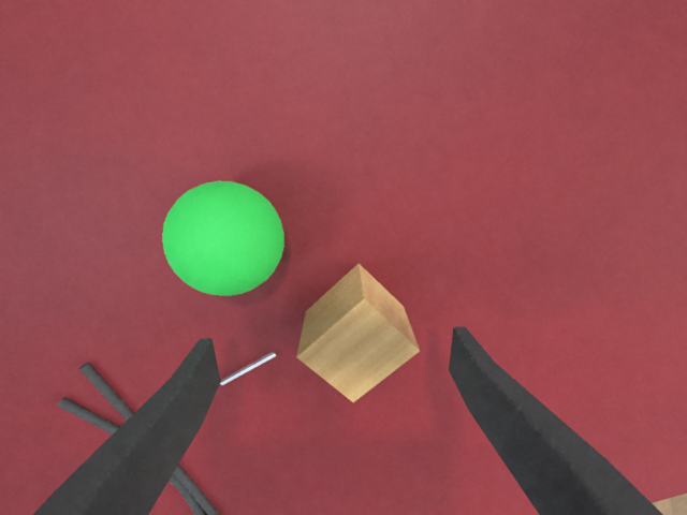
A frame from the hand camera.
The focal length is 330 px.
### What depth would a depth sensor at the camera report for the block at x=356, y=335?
Approximately 4.9 inches.

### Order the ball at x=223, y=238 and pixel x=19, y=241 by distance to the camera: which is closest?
The ball at x=223, y=238.

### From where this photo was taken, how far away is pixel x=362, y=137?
Approximately 5.2 inches.

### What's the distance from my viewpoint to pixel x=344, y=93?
Approximately 5.0 inches.

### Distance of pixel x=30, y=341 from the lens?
Approximately 6.5 inches.

